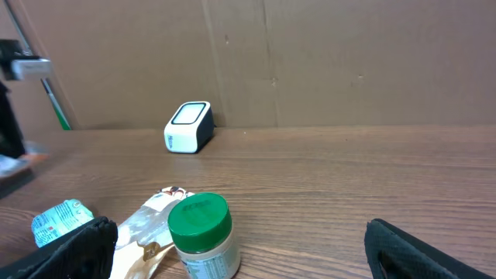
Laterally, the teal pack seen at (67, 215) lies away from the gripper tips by 27 cm to the left.
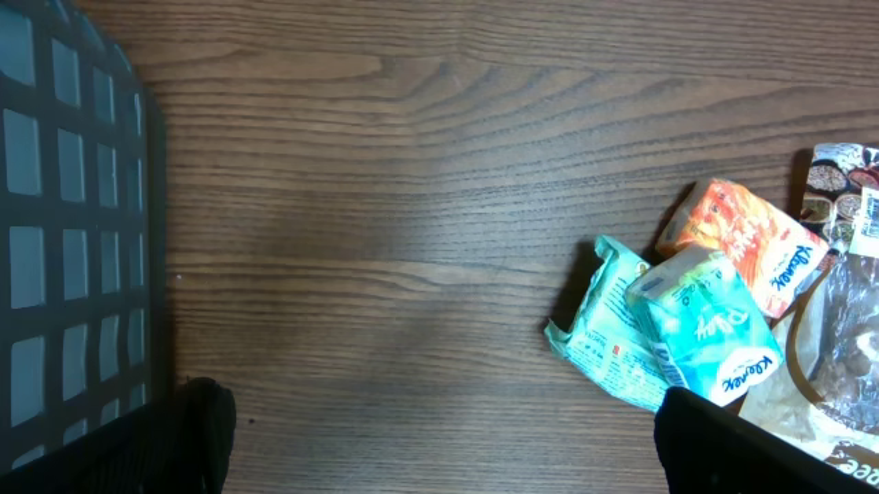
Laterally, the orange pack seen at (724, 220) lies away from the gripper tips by 16 cm to the right.
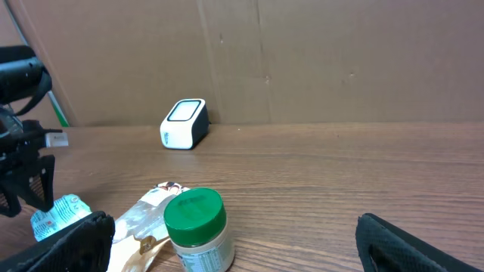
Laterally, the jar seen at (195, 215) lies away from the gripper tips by 5 cm to the left.
